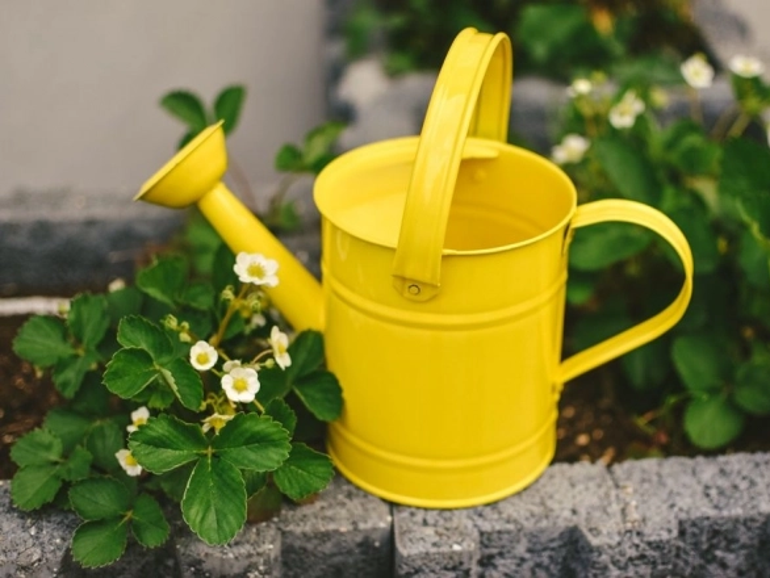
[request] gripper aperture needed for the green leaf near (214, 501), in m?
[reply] 0.033 meters.
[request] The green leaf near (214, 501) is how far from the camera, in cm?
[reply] 78.4 centimeters.
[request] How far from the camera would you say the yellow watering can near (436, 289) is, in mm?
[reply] 796 millimeters.
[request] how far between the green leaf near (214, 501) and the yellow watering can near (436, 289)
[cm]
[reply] 15.6 centimeters.
